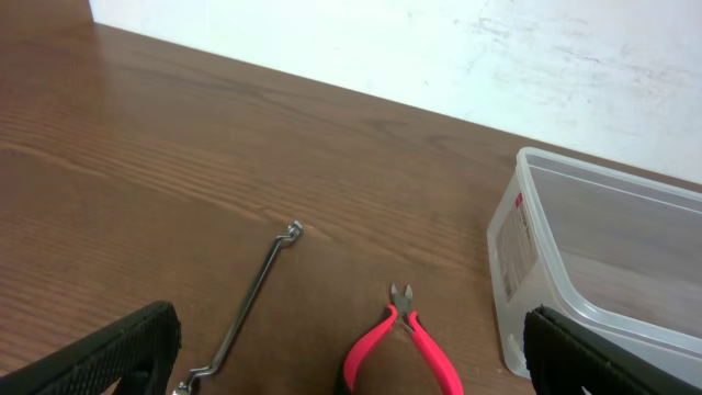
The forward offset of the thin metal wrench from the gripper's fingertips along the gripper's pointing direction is 0.20 m.
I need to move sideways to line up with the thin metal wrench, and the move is 0.06 m to the left.
